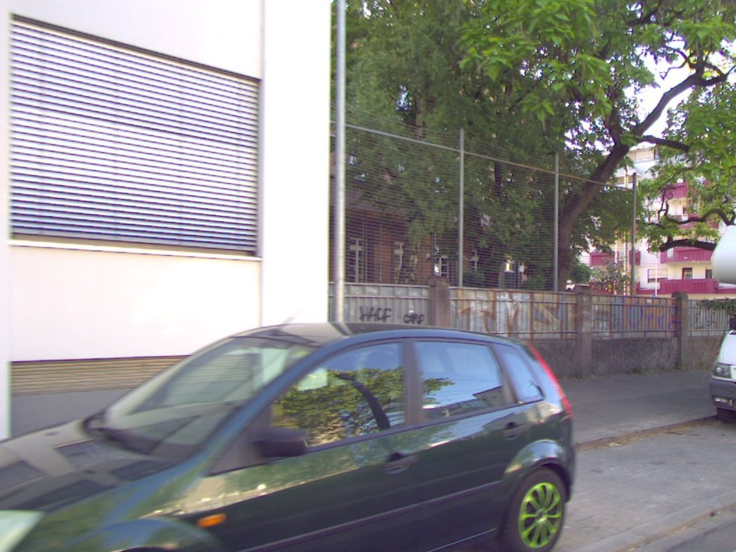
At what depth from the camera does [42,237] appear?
7.45m

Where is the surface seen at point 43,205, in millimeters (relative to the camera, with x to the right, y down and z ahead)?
(-3467, -715, 7395)

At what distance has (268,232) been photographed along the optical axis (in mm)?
8706

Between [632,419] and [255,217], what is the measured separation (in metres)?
5.61

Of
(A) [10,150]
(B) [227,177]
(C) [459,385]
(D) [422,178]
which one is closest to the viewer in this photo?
(C) [459,385]

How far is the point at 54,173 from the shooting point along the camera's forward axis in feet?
24.5

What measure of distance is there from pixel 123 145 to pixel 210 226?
132 centimetres

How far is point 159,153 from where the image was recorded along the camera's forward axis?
8173 mm

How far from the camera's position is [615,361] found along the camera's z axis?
13.4 metres

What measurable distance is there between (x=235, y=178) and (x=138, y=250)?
1.58m

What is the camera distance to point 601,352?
13112 millimetres

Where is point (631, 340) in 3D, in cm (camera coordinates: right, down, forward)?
(586, 136, 1375)

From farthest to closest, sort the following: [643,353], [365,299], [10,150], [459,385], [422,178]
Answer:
[643,353], [422,178], [365,299], [10,150], [459,385]

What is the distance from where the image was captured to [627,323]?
543 inches

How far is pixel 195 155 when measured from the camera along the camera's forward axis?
8.37m

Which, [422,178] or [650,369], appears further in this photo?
[650,369]

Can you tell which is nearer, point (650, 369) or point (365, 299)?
point (365, 299)

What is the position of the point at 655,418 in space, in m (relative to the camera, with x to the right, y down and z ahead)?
(3.83, 1.83, 8.15)

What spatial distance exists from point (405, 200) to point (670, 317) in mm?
7157

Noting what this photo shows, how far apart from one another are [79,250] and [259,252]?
84.3 inches

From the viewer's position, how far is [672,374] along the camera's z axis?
13.2 meters

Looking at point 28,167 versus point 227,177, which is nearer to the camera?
point 28,167

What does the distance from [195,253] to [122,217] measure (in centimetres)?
88
